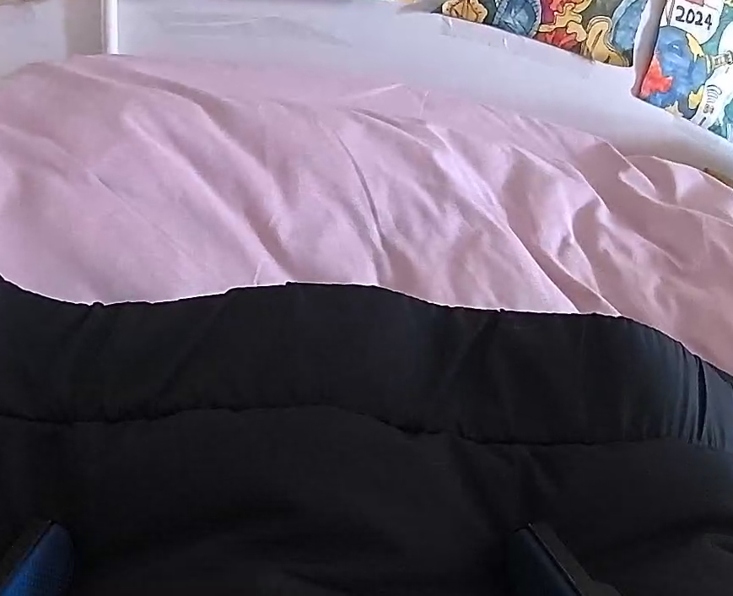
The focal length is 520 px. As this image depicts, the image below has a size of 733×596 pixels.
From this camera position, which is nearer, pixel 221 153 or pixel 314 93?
pixel 221 153

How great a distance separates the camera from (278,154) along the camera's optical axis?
287 mm

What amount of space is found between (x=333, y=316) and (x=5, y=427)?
3.76 inches

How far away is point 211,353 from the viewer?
12.7 cm

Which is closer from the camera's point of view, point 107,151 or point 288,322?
point 288,322

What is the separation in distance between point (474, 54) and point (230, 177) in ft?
1.094

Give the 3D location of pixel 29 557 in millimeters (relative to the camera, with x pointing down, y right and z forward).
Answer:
(49, -65, 75)

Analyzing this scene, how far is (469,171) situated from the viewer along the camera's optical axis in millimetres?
354

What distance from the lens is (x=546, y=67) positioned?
49.2 centimetres

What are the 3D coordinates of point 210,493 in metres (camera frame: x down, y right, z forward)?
(0.041, -0.033, 0.101)

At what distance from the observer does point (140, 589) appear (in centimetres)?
8.8

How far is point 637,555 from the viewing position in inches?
4.31

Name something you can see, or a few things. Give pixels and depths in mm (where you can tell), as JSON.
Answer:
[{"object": "pink wrinkled bedspread", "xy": [299, 188], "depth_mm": 281}, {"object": "elastic gathered hem", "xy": [265, 399]}]

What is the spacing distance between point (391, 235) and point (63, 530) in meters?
0.233

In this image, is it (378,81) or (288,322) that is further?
(378,81)

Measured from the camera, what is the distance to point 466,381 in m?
0.133

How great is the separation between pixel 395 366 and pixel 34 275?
0.174 meters

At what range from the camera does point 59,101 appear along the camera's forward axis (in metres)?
0.272
